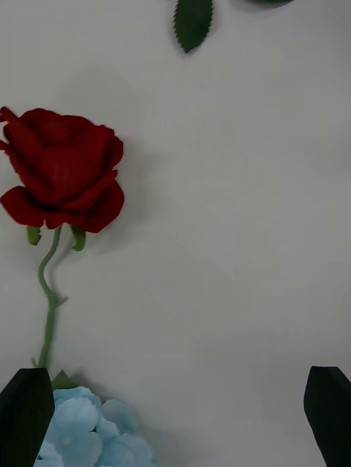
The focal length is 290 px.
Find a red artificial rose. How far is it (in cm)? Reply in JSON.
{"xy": [60, 169], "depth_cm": 16.8}
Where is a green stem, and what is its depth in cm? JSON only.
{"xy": [54, 302], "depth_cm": 23.4}
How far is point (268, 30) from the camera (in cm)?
21.0
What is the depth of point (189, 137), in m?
0.219
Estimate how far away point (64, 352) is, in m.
0.237
